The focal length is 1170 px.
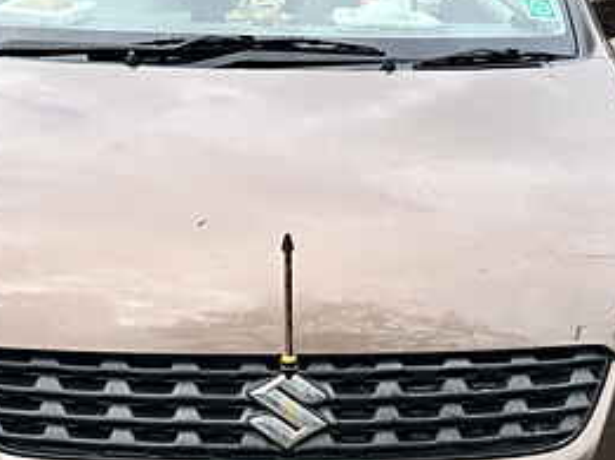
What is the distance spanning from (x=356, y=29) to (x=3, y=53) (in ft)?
2.60

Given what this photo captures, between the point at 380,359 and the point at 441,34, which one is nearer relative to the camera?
the point at 380,359

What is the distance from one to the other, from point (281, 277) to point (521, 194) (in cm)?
51

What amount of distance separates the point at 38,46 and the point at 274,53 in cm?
50

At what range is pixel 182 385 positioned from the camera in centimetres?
170

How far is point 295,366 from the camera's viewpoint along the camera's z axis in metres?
1.72

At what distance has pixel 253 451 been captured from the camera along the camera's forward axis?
1679mm

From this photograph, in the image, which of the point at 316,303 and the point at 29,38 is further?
the point at 29,38

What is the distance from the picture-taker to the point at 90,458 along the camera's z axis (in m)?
1.66

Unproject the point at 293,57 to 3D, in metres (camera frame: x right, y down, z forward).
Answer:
(-0.03, -0.37, 2.52)

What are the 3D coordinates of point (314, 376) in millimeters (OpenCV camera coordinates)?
(10, 215, 1725)

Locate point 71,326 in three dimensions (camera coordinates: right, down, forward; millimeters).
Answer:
(-347, 142, 1714)

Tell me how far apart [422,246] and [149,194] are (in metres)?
0.47

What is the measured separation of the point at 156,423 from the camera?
5.52 feet

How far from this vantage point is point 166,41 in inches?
101

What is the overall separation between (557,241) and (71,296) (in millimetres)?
800

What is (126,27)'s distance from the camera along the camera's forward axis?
8.55 ft

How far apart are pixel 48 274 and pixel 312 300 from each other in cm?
41

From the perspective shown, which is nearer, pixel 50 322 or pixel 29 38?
pixel 50 322

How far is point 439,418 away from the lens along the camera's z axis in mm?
1732

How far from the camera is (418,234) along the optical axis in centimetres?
194
